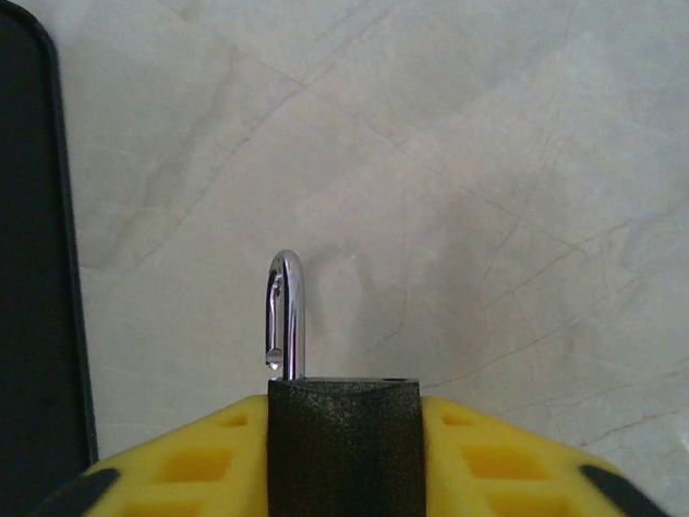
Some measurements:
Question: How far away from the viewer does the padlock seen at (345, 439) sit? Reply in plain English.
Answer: The depth is 7.9 cm.

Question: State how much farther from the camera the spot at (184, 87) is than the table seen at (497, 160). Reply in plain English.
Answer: by 2.8 cm

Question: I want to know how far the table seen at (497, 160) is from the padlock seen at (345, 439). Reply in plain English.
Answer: Straight line: 7.4 cm.

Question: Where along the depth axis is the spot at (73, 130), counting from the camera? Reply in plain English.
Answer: Close to 15.1 cm.

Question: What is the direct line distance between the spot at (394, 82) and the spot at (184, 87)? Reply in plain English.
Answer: They're about 6.7 cm apart.

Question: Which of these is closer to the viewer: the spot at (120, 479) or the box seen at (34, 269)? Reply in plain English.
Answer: The spot at (120, 479) is nearer.

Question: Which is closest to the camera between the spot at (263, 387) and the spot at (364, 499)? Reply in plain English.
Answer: The spot at (364, 499), it seems.

